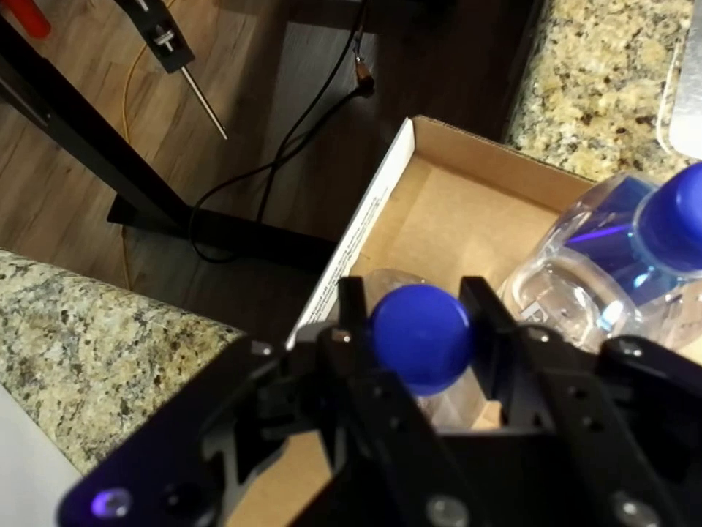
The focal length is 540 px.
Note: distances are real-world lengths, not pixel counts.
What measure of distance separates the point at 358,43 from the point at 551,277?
4.382 ft

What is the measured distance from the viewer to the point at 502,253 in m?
0.345

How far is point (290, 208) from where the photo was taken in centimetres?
130.8

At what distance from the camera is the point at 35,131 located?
4.689ft

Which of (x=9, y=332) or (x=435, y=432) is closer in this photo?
(x=435, y=432)

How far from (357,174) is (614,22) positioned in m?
0.947

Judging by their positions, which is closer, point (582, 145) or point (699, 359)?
point (699, 359)

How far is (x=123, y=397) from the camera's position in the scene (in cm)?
33.4

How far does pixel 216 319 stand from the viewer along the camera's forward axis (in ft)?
4.056

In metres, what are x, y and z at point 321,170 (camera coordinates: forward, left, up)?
(1.333, 0.075, 0.230)

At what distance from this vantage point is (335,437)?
115mm

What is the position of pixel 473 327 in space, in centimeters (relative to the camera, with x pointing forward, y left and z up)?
(15.4, -3.4, -1.8)

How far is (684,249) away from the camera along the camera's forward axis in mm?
162

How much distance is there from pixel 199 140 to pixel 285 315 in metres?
0.526

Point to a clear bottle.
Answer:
(421, 339)

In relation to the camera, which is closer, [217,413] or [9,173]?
[217,413]

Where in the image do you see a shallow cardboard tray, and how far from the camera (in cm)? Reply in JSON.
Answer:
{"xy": [461, 213], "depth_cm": 35.4}

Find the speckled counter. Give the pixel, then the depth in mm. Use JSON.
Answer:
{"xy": [593, 96], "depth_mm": 377}

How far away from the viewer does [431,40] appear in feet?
4.694

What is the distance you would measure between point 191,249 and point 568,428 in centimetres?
127.5
